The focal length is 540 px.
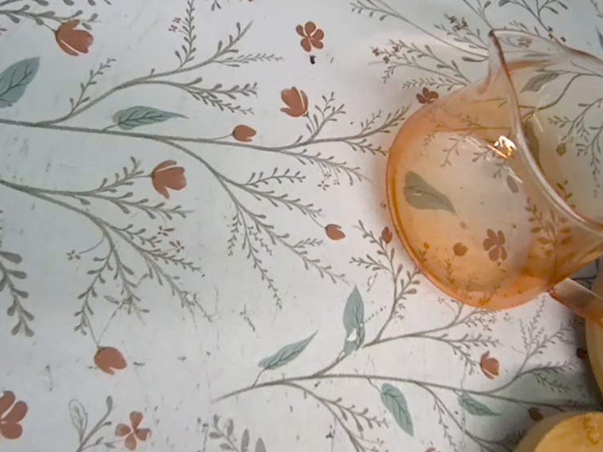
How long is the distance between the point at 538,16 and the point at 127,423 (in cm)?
32.8

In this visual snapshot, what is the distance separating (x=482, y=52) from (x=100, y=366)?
0.865ft

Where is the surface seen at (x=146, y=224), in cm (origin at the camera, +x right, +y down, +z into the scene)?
(-6.6, -0.1, 23.2)

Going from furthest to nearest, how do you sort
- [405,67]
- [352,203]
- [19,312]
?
[405,67] → [352,203] → [19,312]

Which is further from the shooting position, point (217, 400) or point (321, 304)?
point (321, 304)

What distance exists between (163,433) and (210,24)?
17.7 cm

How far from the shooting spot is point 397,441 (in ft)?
0.80

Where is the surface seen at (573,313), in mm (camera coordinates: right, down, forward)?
(146, 43, 295)

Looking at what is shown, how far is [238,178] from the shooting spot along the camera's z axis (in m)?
0.25

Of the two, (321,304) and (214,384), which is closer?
(214,384)

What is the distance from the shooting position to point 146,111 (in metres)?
0.24

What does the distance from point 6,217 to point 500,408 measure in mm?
233

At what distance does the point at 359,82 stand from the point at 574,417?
18.1 cm

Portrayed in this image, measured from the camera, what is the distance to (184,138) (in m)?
0.25

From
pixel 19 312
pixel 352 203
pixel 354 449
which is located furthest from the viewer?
pixel 352 203

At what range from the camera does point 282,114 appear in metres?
0.27

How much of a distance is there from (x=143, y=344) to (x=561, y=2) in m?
0.34

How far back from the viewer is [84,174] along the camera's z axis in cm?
22.8

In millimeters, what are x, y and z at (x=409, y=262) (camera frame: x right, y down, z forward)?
(53, 16, 268)

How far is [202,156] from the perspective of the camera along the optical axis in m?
0.25

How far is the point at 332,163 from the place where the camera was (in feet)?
0.88

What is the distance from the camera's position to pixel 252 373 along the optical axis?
230 millimetres

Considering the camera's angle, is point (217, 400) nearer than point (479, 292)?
Yes
